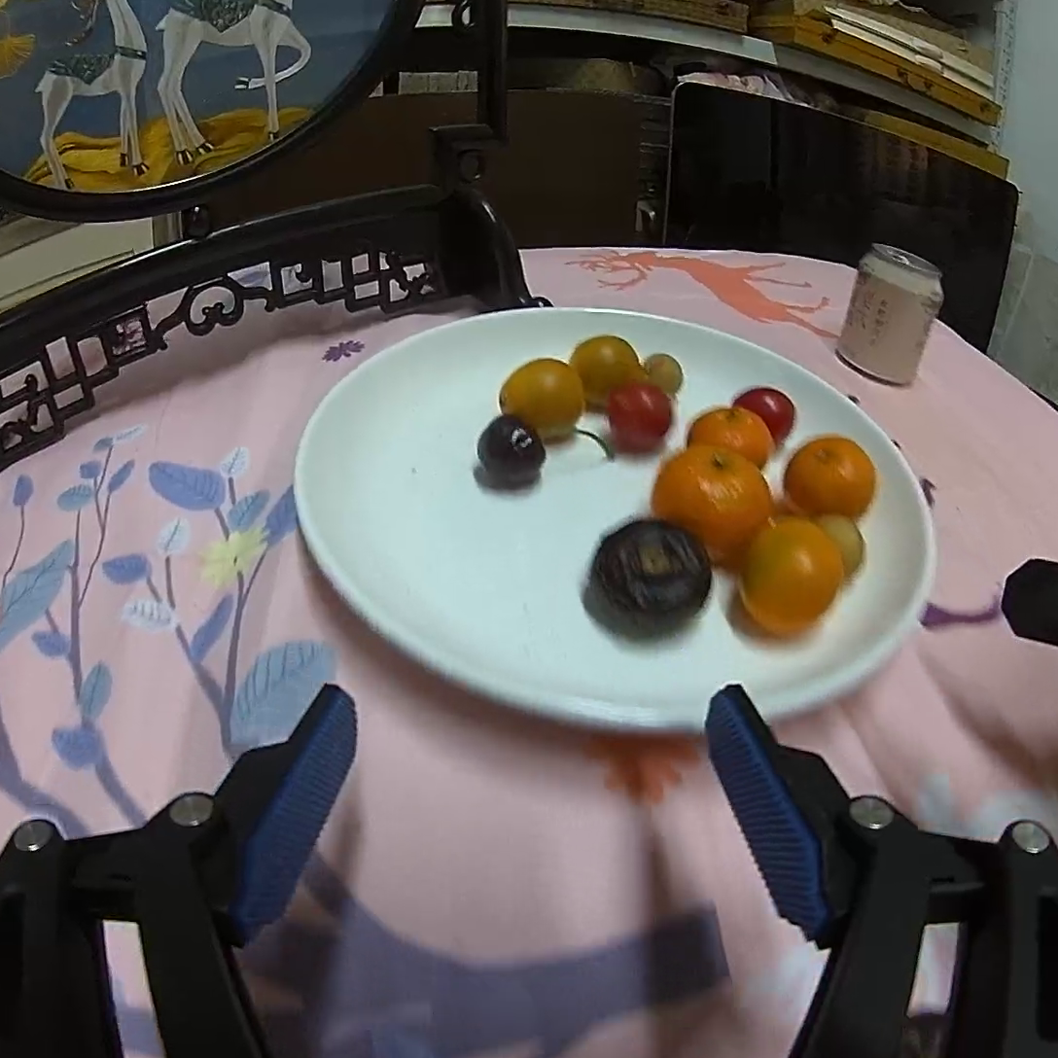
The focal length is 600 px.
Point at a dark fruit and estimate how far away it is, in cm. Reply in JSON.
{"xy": [651, 579], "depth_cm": 18.1}
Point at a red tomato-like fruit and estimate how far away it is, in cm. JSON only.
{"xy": [639, 411], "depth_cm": 25.1}
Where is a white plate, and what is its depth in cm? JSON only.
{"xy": [472, 579], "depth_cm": 20.7}
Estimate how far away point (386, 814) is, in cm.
14.6
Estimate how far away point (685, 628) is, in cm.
19.4
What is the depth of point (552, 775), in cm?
16.0
